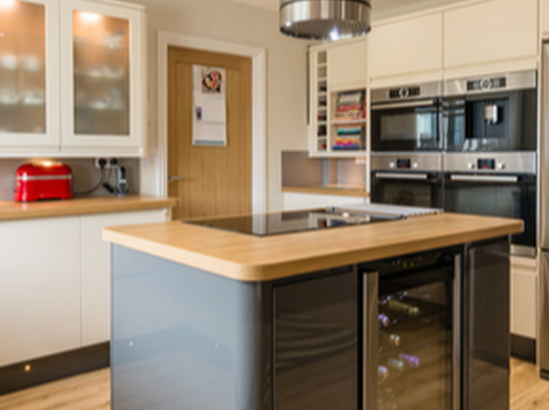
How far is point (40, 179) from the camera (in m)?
3.10
